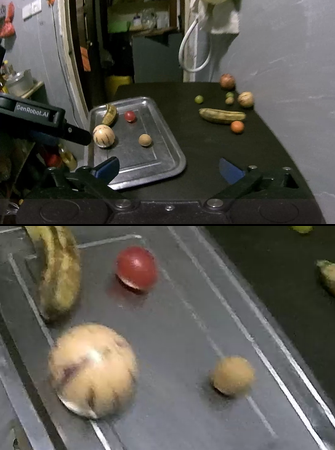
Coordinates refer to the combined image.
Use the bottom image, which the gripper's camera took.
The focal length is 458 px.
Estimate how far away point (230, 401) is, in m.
0.319
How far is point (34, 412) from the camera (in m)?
0.247
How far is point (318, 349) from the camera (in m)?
0.386
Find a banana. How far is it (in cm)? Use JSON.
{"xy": [53, 261], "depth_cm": 29.2}
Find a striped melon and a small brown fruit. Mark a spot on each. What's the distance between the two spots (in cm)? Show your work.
Striped melon: pixel (93, 369), depth: about 24.2 cm
Small brown fruit: pixel (232, 375), depth: about 30.5 cm
Difference in the image plane: about 8.2 cm
Depth difference = 30.5 - 24.2 = 6.3 cm
Straight-line distance = sqrt(difference in the image plane^2 + depth difference^2) = sqrt(8.2^2 + 6.3^2) = 10.3 cm
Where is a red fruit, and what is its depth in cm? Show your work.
Pixel: (137, 267)
Opposite edges: (136, 245), (136, 293)
Size in the image = 293 - 245 = 48 px
Real size: about 3.6 cm
Distance = focal length * real size / size in the image = 458 * 3.6 / 48 = 34.4 cm
